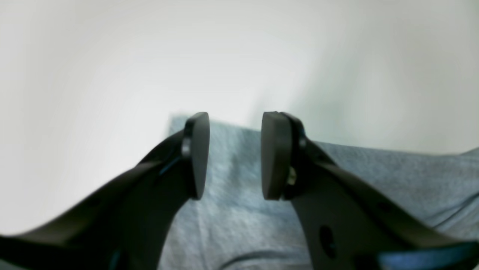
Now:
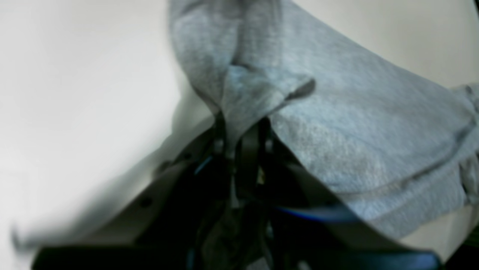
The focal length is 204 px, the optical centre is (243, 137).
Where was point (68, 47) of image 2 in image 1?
[139, 153]
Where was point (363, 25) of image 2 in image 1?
[353, 118]
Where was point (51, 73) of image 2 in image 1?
[130, 166]
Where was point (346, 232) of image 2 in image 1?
on the gripper
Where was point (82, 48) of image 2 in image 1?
[145, 153]
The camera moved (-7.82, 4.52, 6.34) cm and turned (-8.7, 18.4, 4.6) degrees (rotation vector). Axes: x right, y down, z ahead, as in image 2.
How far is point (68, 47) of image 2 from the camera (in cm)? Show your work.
In image 1: (139, 153)
Lens distortion: small
Corrected for the turn = (139, 153) rotated by (8.7, -18.4, -4.6) degrees = (38, 135)
Shift in y = 135 - 47 = 88 px
Pixels from centre = 135 - 137 = -2 px
Depth = (focal length × move down - pixels from centre × move ahead) / shift = (204 × 4.52 - (-2) × 6.34) / 88 = (922.08 - (-12.68)) / 88 = 934.76 / 88 = 10.6 cm
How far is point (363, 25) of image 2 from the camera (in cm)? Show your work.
In image 1: (353, 118)
Lens distortion: small
Corrected for the turn = (353, 118) rotated by (8.7, -18.4, -4.6) degrees = (278, 84)
Shift in x = 278 - 363 = -85 px
Pixels from centre = 278 - 243 = 35 px
Depth = (focal length × move right - pixels from centre × move ahead) / shift = (204 × (-7.82) - 35 × 6.34) / (-85) = (-1595.28 - 221.9) / (-85) = -1817.18 / (-85) = 21.4 cm
